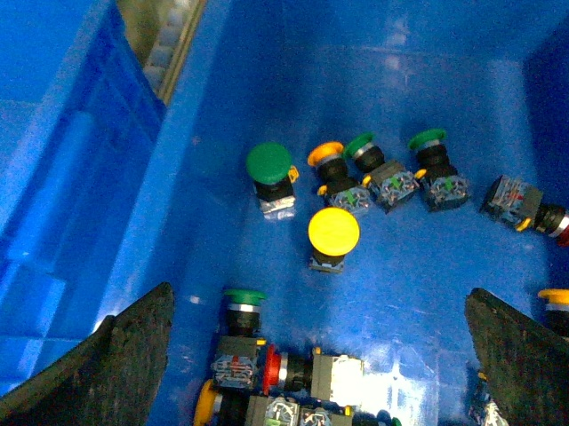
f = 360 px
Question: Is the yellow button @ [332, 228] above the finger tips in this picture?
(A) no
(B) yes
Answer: B

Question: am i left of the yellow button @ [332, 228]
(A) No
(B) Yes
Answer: B

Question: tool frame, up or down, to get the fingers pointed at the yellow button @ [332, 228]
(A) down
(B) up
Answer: A

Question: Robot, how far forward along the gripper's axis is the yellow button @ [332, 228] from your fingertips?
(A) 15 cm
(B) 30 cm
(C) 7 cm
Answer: A

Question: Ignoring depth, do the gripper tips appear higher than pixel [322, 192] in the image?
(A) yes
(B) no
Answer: B

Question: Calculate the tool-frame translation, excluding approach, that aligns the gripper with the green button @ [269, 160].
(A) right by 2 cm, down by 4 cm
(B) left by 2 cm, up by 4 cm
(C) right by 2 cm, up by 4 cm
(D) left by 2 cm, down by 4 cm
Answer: D

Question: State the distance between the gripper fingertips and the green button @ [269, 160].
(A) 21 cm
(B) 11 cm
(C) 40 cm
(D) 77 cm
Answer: A

